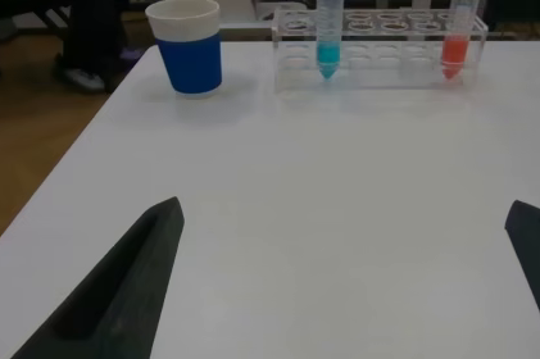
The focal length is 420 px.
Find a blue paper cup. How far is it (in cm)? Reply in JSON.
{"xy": [184, 19], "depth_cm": 41.1}
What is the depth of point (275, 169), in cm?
38.1
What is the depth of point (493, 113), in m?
0.457
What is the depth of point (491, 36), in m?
2.669
